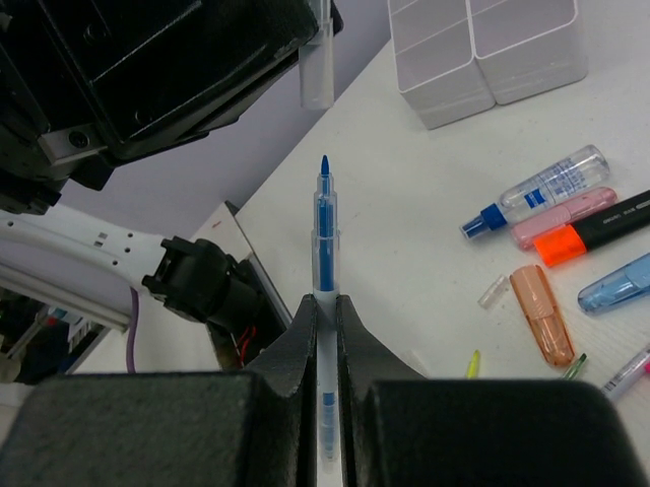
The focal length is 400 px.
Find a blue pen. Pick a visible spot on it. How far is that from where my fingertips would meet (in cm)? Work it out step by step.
Where the fingertips would meet: at (329, 297), depth ≈ 14.9 cm
Blue pen: at (626, 284), depth ≈ 28.4 cm
Forward = object depth - fingertip depth = 28.4 - 14.9 = 13.5 cm
Right of the fingertips ≈ 21.2 cm
Down from the fingertips ≈ 0.7 cm
Straight-line distance = √(forward² + right² + down²) = √(13.5² + 21.2² + 0.7²) = 25.1 cm
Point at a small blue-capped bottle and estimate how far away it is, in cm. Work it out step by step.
Pixel: (583, 169)
Edges: (526, 181), (541, 212)
Size in pixels = √((541 - 526)² + (212 - 181)²) = 34 px
Actual size ≈ 3.1 cm
Distance = focal length × actual size / size in pixels = 400 × 3.1 / 34 = 36.5 cm
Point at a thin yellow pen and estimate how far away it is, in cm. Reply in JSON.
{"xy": [477, 354], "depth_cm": 33.6}
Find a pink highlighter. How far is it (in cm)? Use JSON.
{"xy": [587, 203], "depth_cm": 33.1}
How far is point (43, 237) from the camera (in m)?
0.411
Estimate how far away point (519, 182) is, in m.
0.397
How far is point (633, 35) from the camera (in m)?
0.398
